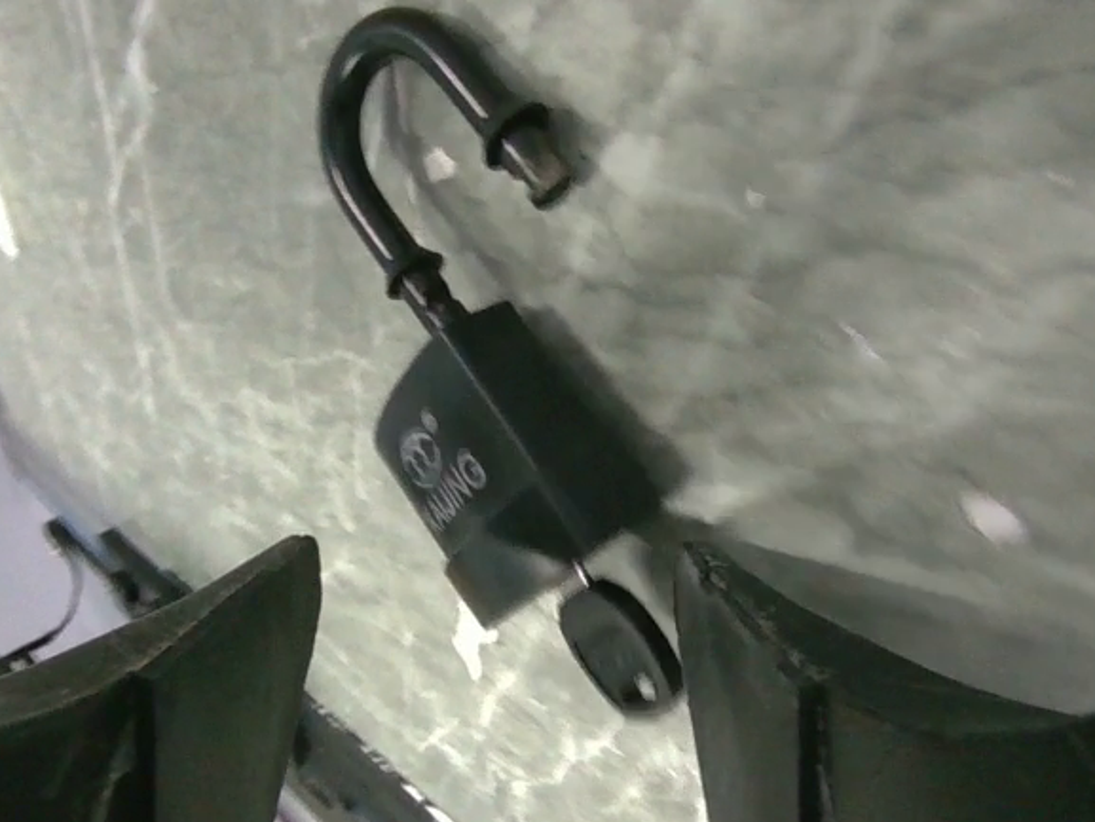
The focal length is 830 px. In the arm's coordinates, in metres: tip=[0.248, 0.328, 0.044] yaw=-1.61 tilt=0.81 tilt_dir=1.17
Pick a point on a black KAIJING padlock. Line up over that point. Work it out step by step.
Black KAIJING padlock: pixel (524, 483)
Spot straight below the gripper: (506, 550)
Error right in the image: about 0.002 m
Error up in the image: about 0.016 m
Image right, in the arm's axes = (cos(yaw), sin(yaw)) = (cos(-1.61), sin(-1.61)) = (-0.039, -0.999)
Image up, in the arm's axes = (-sin(yaw), cos(yaw)) = (0.999, -0.039)
Move = error right * image right + error up * image up = 0.002 * (-0.039, -0.999) + 0.016 * (0.999, -0.039) = (0.016, -0.003) m
Goal = tip + move = (0.248, 0.328) + (0.016, -0.003) = (0.264, 0.325) m
Distance to move = sqrt(0.016^2 + (-0.003)^2) = 0.016 m
Lined up already (within 0.02 m)? 0.016 < 0.02, so yes
